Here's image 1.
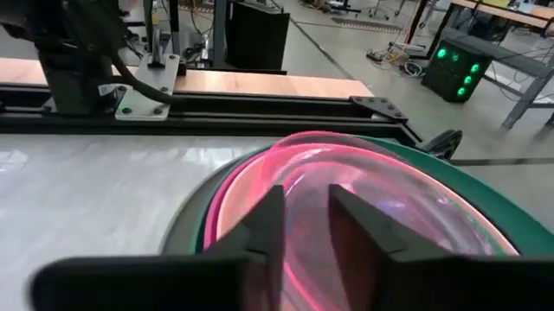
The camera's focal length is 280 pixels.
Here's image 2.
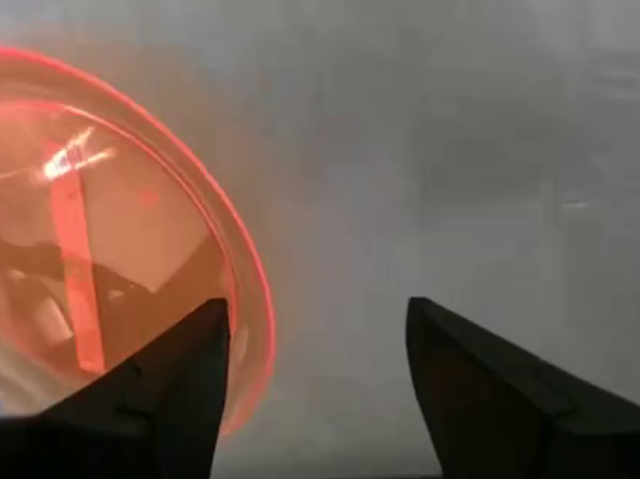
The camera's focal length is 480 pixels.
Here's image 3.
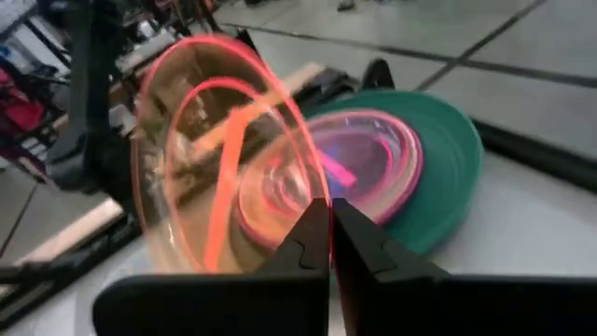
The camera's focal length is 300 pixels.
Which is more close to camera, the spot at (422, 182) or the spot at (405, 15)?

the spot at (422, 182)

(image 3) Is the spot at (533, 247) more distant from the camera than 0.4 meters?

no

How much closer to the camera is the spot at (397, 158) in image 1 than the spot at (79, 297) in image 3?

0.172 meters

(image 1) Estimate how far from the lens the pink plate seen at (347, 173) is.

0.206 meters

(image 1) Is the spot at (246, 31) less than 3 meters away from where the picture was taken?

yes

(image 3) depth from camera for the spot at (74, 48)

0.415 meters

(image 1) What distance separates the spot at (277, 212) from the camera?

0.080 meters

